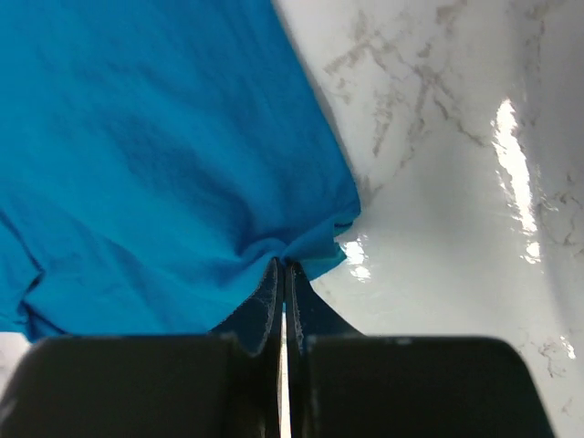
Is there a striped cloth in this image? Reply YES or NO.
NO

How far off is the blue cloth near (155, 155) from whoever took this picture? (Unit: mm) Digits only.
181

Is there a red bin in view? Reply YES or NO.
NO

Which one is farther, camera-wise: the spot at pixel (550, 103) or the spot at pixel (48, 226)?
spot at pixel (48, 226)

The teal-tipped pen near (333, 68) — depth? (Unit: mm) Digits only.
not in frame

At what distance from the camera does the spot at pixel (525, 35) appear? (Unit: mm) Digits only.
113

